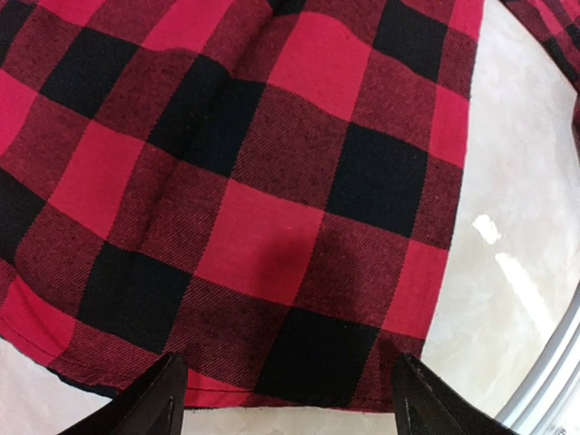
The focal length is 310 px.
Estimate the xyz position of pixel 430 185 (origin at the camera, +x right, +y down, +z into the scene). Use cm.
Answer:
(6.2, -1.2, 12.4)

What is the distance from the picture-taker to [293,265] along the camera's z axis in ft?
0.377

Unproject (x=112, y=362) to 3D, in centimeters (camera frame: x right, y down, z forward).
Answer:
(-7.3, 6.2, 10.4)

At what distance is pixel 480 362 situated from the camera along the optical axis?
125 millimetres

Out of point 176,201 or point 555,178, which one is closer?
point 176,201

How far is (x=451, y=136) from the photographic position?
0.423ft

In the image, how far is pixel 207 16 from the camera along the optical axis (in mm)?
117

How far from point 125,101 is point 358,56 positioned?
103 millimetres

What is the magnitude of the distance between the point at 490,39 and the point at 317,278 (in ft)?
0.592

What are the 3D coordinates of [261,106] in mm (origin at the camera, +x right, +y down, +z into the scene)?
(-10, -42, 116)

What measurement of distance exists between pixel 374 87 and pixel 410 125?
2.3cm

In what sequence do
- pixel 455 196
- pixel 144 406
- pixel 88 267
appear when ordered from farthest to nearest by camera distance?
1. pixel 455 196
2. pixel 88 267
3. pixel 144 406

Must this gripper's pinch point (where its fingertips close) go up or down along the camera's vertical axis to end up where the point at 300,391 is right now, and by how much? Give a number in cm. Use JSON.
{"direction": "down", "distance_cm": 2.0}

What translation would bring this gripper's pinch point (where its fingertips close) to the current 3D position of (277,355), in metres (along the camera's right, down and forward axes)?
(-0.004, 0.003, 0.019)

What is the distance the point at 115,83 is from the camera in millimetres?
113

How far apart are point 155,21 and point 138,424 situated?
0.158 metres

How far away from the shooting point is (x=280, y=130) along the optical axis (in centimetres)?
11.7

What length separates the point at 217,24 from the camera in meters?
0.116

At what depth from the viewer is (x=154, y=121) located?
0.360 ft

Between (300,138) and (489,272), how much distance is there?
11.3cm

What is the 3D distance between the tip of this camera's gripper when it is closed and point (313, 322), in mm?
26

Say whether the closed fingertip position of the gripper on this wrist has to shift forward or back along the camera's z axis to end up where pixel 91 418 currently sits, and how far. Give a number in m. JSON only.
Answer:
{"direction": "back", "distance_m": 0.042}

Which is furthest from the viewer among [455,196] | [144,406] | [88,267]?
[455,196]

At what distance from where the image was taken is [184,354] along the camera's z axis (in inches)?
4.24

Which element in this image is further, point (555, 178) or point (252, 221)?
point (555, 178)

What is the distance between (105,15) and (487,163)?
0.684ft

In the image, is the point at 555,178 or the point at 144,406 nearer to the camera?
the point at 144,406
